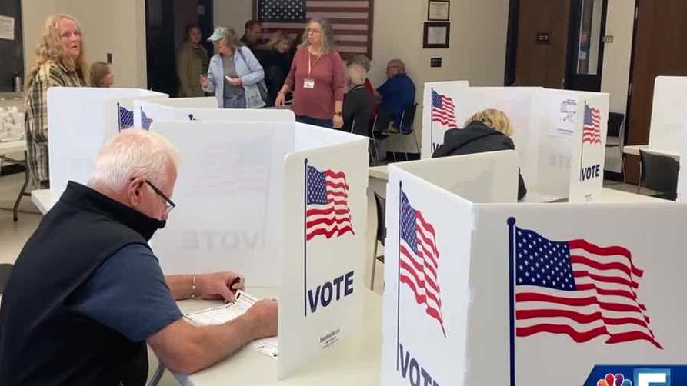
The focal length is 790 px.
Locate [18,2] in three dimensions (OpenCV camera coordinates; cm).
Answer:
(-312, -183, 750)

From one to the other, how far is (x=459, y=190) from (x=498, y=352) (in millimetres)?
457

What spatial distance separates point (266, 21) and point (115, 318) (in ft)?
26.8

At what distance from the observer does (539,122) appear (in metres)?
4.21

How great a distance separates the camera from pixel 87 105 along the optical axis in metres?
3.25

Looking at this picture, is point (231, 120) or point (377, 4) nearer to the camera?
point (231, 120)

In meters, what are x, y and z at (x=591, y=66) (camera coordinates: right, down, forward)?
(2.66, -1.36, 8.69)

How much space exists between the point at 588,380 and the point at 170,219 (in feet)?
4.41

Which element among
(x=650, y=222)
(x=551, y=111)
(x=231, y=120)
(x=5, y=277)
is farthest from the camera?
(x=551, y=111)

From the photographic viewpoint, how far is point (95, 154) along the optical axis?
3256 millimetres

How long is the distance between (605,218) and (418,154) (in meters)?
7.63

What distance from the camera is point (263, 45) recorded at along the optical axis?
30.1 feet

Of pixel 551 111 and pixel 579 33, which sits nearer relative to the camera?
pixel 551 111

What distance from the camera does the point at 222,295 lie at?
219 centimetres

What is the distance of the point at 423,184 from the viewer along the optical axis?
132 cm

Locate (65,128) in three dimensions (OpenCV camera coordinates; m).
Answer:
(-1.19, -0.28, 3.33)

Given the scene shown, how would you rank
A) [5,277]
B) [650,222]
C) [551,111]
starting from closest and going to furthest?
1. [650,222]
2. [5,277]
3. [551,111]

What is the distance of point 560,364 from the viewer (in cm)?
123

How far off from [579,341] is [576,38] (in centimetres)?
811

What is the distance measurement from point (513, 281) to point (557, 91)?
309cm

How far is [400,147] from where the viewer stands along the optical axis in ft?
29.6

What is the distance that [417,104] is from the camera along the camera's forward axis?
876cm

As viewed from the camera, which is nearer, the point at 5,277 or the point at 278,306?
the point at 278,306
